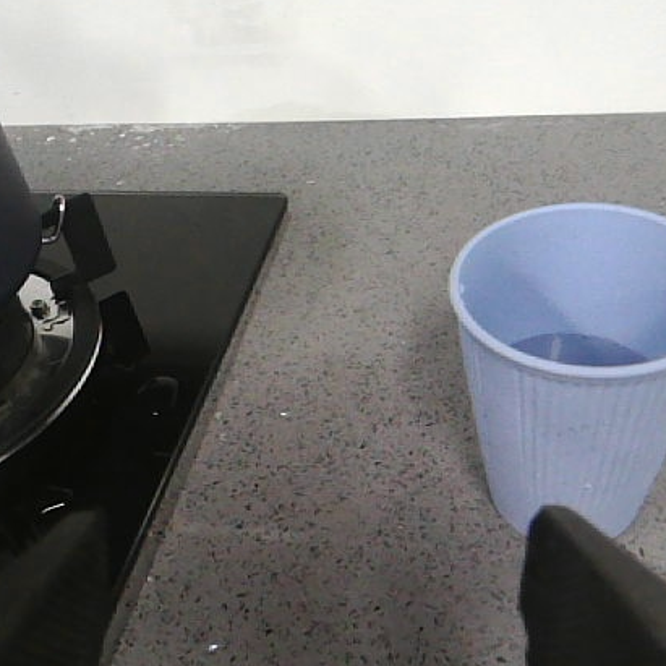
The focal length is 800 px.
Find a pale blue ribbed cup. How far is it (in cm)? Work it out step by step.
Position in the image: (595, 307)
Opposite edges: (576, 204), (637, 512)
Apparent size = √((637 − 576)² + (512 − 204)²) = 314 px
Real size ≈ 11.1 cm
Depth = focal length × real size ÷ apparent size = 800 × 11.1 ÷ 314 = 28.3 cm
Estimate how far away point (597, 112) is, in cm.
51.4
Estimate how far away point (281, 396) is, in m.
0.372
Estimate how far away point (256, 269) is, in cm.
43.6
